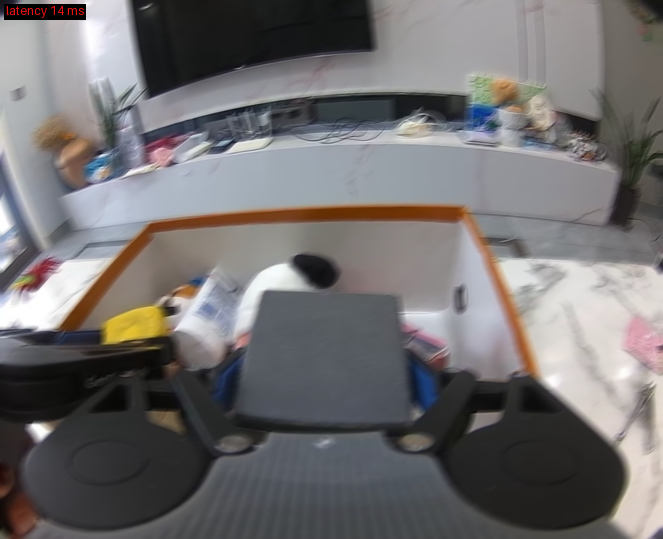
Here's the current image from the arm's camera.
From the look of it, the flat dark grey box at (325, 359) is 11.4 cm from the camera.
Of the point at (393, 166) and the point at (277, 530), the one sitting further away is the point at (393, 166).
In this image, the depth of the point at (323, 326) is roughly 12.5 cm.
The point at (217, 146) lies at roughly 134.8 cm from the camera.
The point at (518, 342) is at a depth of 12.5 cm.
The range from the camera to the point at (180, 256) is 28.6 cm.
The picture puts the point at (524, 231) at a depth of 108.9 cm.
